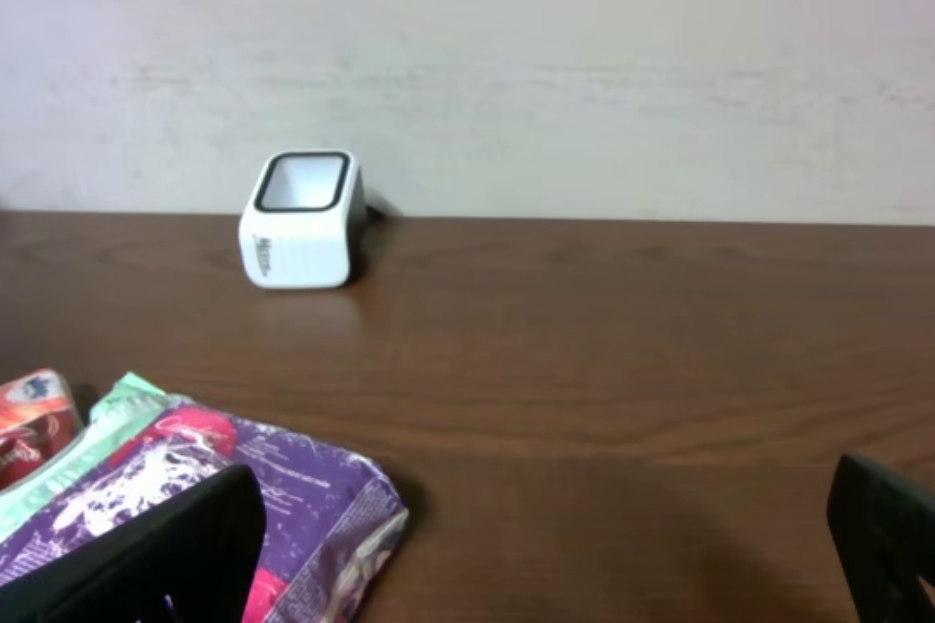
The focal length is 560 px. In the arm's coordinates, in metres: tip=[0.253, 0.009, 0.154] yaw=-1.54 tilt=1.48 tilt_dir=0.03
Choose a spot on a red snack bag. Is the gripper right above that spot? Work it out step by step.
Red snack bag: pixel (35, 424)
Spot straight below the gripper: below the picture
Gap right in the picture ≈ -0.275 m
Gap up in the picture ≈ 0.165 m
Picture right, in the arm's axes = (cos(yaw), sin(yaw)) = (cos(-1.54), sin(-1.54)) = (0.031, -1.000)
Picture up, in the arm's axes = (-sin(yaw), cos(yaw)) = (1.000, 0.031)
Move = gap right * picture right + gap up * picture up = -0.275 * (0.031, -1.000) + 0.165 * (1.000, 0.031) = (0.156, 0.280) m
New position = tip + move = (0.253, 0.009) + (0.156, 0.280) = (0.409, 0.289) m
Distance to move = sqrt(0.156^2 + 0.280^2) = 0.321 m
Lined up (within 0.02 m)? 0.321 >= 0.02, so no
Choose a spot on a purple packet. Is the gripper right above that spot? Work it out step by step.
Purple packet: pixel (336, 513)
Spot straight below the gripper: below the picture
Gap right in the picture ≈ -0.080 m
Gap up in the picture ≈ 0.086 m
Picture right, in the arm's axes = (cos(yaw), sin(yaw)) = (cos(-1.54), sin(-1.54)) = (0.031, -1.000)
Picture up, in the arm's axes = (-sin(yaw), cos(yaw)) = (1.000, 0.031)
Move = gap right * picture right + gap up * picture up = -0.080 * (0.031, -1.000) + 0.086 * (1.000, 0.031) = (0.084, 0.083) m
New position = tip + move = (0.253, 0.009) + (0.084, 0.083) = (0.337, 0.092) m
Distance to move = sqrt(0.084^2 + 0.083^2) = 0.118 m
Lined up (within 0.02 m)? 0.118 >= 0.02, so no
